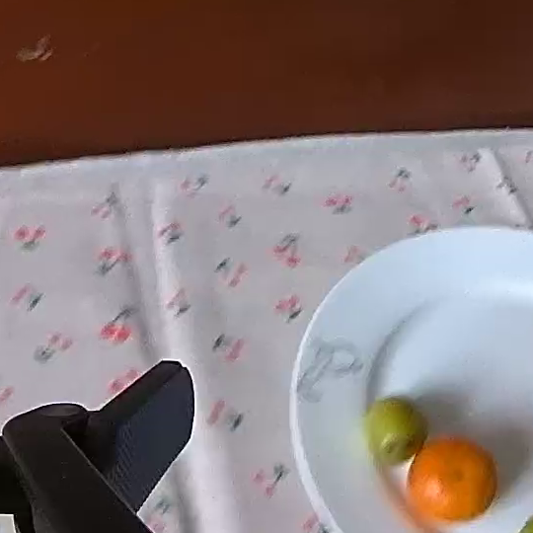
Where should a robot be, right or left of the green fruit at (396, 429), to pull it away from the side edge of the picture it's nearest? Left.
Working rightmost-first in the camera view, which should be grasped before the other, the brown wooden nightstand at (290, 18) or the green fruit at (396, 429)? The green fruit.
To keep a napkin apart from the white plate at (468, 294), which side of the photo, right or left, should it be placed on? Left.
